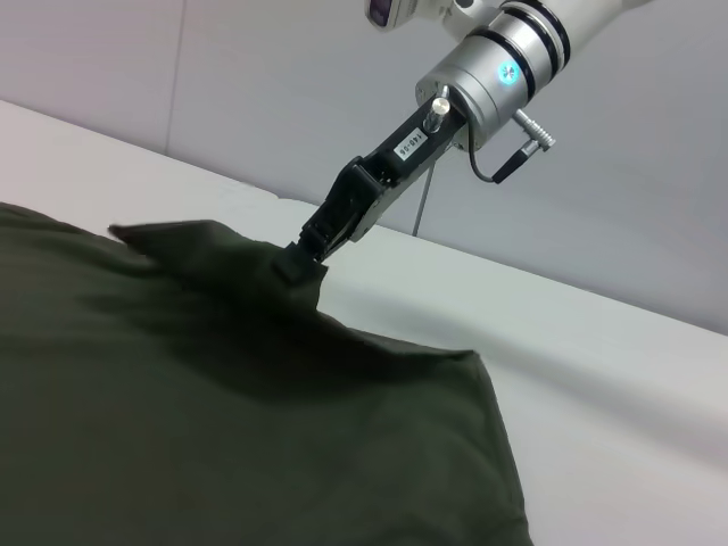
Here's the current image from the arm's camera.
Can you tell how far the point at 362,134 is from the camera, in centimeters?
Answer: ~84.1 centimeters.
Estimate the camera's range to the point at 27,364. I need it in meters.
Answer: ~0.395 meters.
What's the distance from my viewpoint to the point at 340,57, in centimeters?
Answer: ~82.6 centimeters.
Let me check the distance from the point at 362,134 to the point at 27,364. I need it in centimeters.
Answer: ~53.4 centimeters.
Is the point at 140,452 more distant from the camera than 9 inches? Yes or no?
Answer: Yes.
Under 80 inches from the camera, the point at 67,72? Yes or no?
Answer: Yes.
